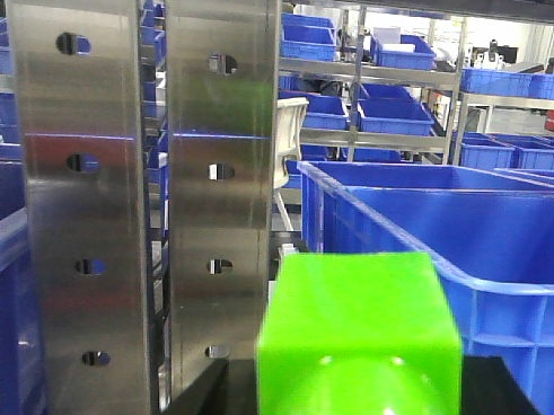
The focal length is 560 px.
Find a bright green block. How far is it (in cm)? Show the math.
Location: (359, 344)
Opposite edges: (260, 393), (459, 392)
Size in the image = sqrt((459 - 260)^2 + (393 - 392)^2) = 199 px
True size ≈ 3.2 cm
Distance from the camera = focal length * true size / size in the image = 560 * 3.2 / 199 = 9.0 cm
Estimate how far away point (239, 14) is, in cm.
25.0
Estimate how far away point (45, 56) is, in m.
0.22
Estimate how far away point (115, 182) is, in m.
0.24
